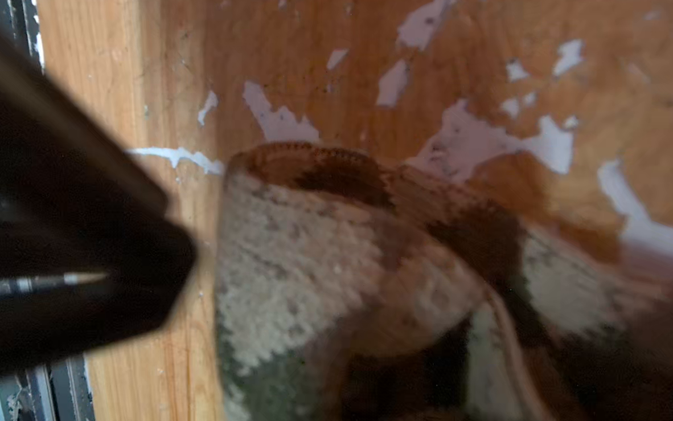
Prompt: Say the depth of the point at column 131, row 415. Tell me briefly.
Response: Along the camera's viewing axis, the point at column 131, row 415 is 16.9cm out.

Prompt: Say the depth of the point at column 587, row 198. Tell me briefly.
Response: Along the camera's viewing axis, the point at column 587, row 198 is 7.1cm out.

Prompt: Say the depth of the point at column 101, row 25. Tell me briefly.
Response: Along the camera's viewing axis, the point at column 101, row 25 is 11.0cm out.

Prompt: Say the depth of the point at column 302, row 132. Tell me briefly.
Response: Along the camera's viewing axis, the point at column 302, row 132 is 9.1cm out.

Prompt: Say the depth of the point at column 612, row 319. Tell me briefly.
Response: Along the camera's viewing axis, the point at column 612, row 319 is 7.2cm out.

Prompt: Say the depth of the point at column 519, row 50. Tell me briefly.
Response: Along the camera's viewing axis, the point at column 519, row 50 is 6.8cm out.

